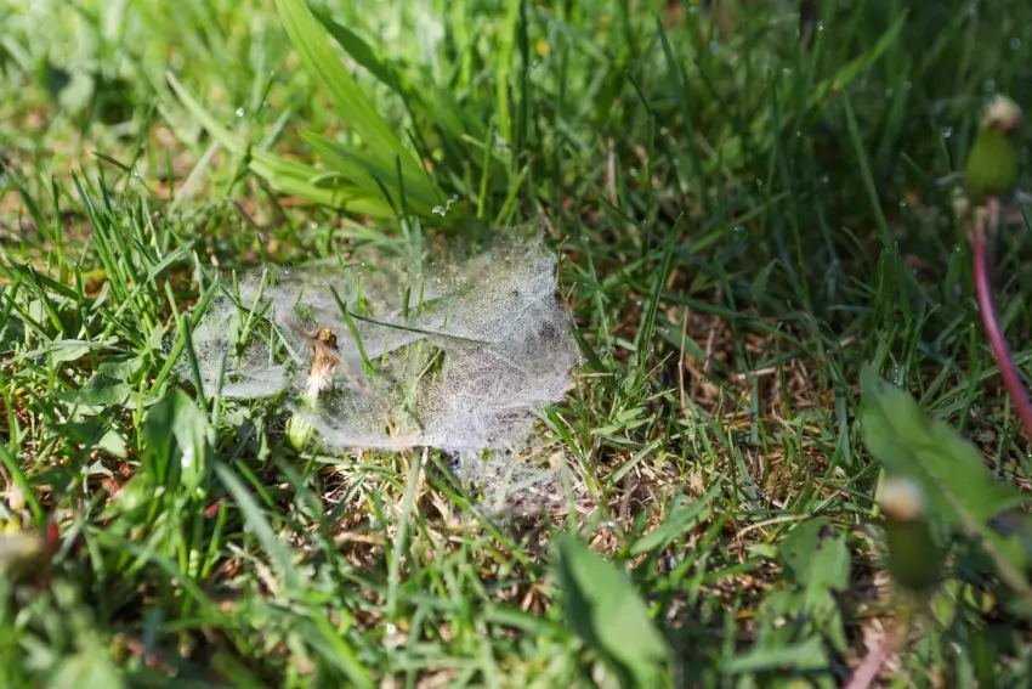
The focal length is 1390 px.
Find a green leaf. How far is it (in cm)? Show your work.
Position in the image: (281, 165)
Edges: (166, 75), (392, 216)
Apparent size = sqrt((392 - 166)^2 + (216 - 75)^2) = 266 px
Real size: about 8.6 cm
Depth = focal length * real size / apparent size = 1390 * 8.6 / 266 = 44.9 cm
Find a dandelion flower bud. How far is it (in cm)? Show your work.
Position in the image: (909, 536)
Edges: (897, 476), (922, 594)
Apparent size = sqrt((922 - 897)^2 + (594 - 476)^2) = 121 px
Real size: about 2.6 cm
Depth = focal length * real size / apparent size = 1390 * 2.6 / 121 = 29.9 cm
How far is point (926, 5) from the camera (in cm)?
56.1
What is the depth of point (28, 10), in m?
0.549
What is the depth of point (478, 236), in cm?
44.2
